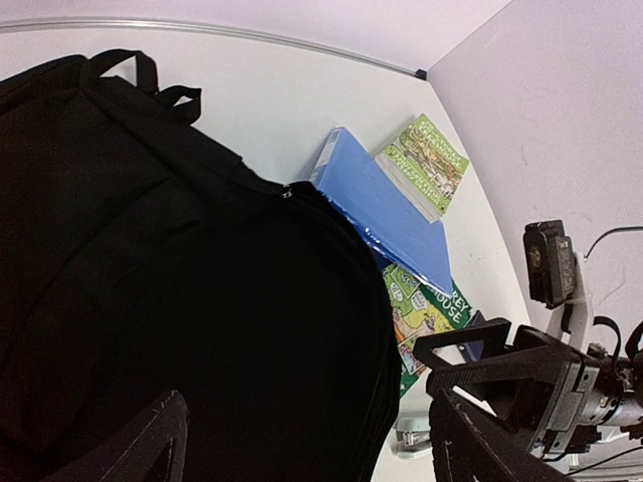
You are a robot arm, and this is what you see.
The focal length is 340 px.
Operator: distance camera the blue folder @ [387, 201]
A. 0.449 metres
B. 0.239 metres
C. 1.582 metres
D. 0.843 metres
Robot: A. 0.449 metres
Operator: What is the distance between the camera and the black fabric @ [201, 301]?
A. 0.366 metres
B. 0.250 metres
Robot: B. 0.250 metres
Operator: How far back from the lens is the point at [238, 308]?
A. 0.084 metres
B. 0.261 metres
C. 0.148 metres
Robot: B. 0.261 metres
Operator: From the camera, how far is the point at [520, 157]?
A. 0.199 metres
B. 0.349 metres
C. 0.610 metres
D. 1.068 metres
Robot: C. 0.610 metres
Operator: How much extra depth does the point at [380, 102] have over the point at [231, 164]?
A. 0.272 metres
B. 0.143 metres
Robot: A. 0.272 metres
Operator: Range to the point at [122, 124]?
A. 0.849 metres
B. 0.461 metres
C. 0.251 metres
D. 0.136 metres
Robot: C. 0.251 metres
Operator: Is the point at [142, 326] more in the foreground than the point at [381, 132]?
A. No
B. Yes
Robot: B. Yes
